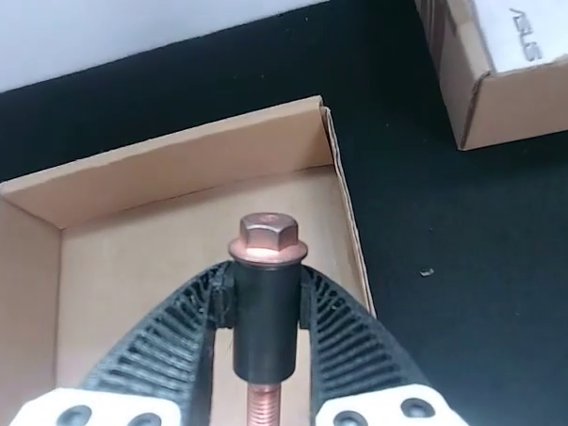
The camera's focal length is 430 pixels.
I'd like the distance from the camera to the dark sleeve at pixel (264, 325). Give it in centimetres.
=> It's 12.3 cm away.
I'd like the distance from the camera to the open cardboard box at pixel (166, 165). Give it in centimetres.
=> It's 26.1 cm away.
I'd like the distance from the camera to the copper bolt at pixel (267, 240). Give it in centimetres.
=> It's 12.0 cm away.
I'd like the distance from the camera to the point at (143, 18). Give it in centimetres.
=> It's 31.0 cm away.
